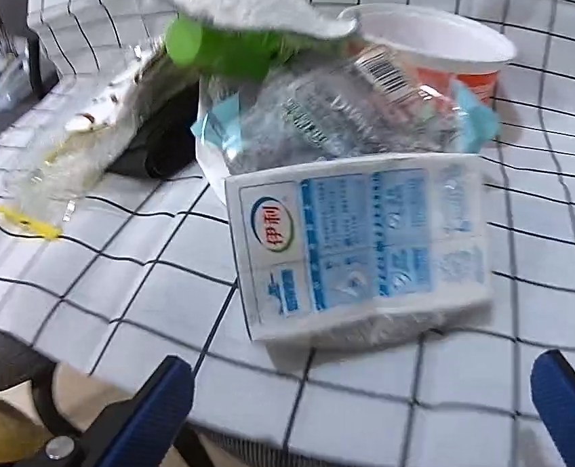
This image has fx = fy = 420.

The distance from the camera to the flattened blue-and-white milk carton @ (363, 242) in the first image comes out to 6.3 inches.
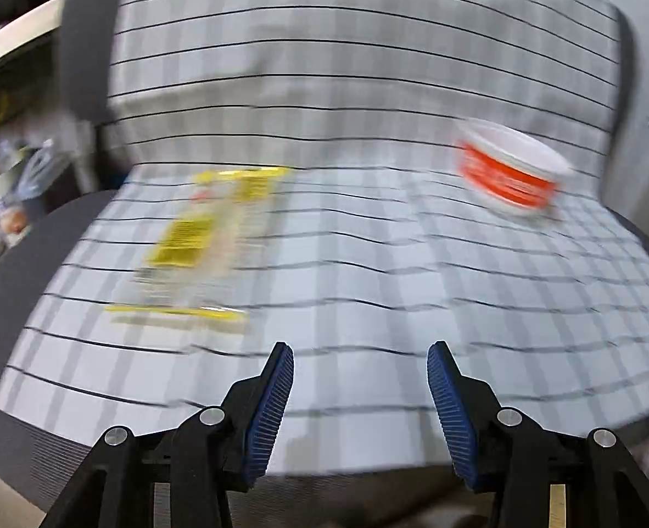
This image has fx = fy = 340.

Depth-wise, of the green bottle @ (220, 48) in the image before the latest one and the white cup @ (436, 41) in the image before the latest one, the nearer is the green bottle.
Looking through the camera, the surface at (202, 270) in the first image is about 8.2 inches away.
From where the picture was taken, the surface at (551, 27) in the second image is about 11.2 inches away.
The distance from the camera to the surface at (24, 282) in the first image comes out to 8.3 inches.
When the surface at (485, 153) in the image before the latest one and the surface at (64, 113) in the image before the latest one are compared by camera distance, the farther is the surface at (64, 113) in the image before the latest one.
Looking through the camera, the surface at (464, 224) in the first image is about 6.3 inches away.
